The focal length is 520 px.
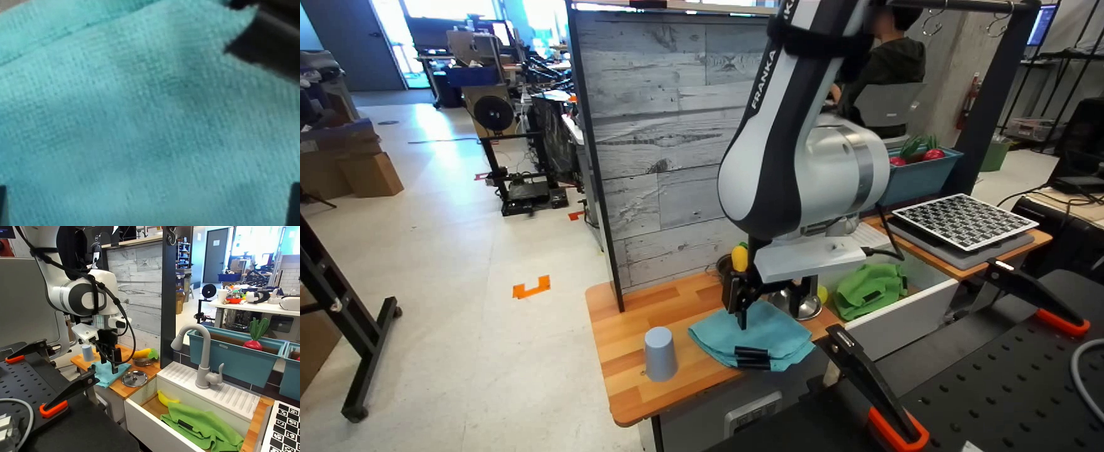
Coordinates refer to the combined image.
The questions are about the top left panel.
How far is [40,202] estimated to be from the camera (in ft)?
0.655

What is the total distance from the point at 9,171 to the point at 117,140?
0.044 meters

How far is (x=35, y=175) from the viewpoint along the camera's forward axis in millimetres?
198

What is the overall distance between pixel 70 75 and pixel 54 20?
0.84 inches

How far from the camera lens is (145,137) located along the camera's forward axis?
206 millimetres

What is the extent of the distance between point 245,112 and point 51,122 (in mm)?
74

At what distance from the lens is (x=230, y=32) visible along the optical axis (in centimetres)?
18.7

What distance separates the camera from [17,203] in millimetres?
196

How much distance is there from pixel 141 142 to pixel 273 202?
0.194 feet

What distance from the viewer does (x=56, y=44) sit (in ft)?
0.642

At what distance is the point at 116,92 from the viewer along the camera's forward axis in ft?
0.659

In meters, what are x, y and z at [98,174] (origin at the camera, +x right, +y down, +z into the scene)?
(-0.021, 0.024, 0.205)

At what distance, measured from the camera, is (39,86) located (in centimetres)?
19.5

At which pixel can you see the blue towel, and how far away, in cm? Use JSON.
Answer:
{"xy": [162, 138], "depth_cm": 20.7}

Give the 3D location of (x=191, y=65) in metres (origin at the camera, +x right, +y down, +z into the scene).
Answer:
(0.015, -0.017, 0.200)
